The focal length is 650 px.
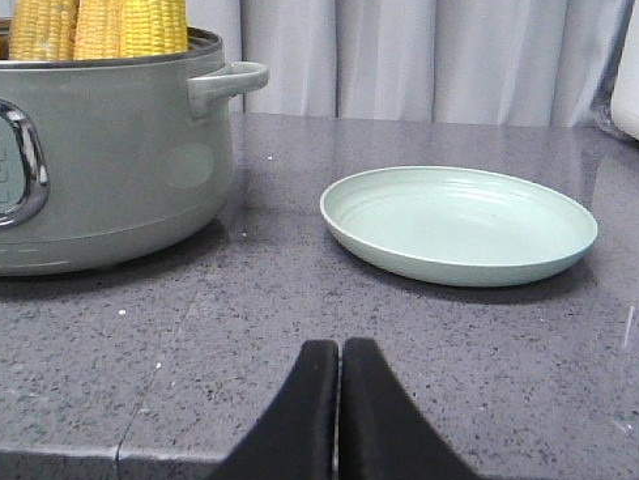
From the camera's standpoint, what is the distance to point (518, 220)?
0.506m

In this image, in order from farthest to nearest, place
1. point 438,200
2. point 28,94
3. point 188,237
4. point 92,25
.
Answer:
point 438,200 > point 92,25 > point 188,237 > point 28,94

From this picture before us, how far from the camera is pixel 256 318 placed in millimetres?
379

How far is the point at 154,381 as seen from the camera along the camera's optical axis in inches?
12.72

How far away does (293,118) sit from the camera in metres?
0.858

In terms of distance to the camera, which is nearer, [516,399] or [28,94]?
[516,399]

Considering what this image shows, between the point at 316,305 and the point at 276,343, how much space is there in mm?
48

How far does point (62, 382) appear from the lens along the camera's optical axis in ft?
1.055

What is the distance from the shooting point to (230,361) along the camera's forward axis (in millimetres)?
339

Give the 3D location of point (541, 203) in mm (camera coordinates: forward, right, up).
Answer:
(504, 174, 29)

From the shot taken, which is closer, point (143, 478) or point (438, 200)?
point (143, 478)

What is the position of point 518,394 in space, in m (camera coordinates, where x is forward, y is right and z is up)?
(0.319, 0.097, -0.076)

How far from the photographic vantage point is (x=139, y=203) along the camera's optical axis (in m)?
0.392

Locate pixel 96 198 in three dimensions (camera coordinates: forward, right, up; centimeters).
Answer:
(37.6, -12.7, 2.4)

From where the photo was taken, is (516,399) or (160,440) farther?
(516,399)

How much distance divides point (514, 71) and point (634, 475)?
0.647m

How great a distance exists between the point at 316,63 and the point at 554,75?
0.306 meters

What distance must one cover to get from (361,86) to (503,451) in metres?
0.649

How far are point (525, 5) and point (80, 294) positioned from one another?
644 mm

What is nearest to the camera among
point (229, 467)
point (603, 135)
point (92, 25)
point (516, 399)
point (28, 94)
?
point (229, 467)

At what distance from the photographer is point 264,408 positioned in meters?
0.306

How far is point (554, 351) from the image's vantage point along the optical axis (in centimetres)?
35.5

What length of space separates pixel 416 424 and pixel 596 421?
25.1 centimetres
